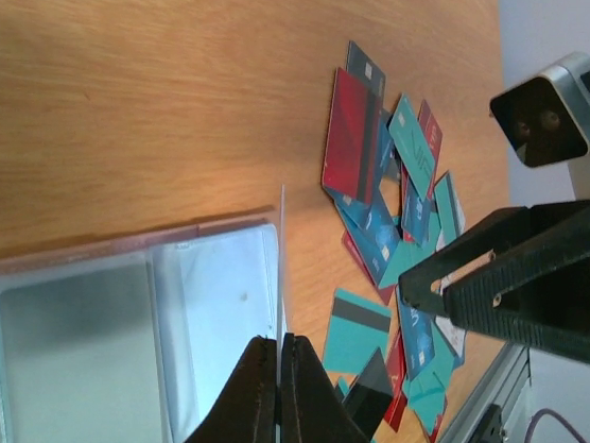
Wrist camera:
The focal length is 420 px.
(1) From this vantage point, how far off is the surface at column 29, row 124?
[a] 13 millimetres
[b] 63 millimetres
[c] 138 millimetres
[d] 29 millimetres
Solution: c
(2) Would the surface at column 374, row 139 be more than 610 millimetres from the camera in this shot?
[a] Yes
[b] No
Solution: b
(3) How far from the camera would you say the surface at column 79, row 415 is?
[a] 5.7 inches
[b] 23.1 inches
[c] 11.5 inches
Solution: a
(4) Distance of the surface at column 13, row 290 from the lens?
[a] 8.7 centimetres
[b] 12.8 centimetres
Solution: b
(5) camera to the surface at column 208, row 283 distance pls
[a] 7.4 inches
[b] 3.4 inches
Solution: a
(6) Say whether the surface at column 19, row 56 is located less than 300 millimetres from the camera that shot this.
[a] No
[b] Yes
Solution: b
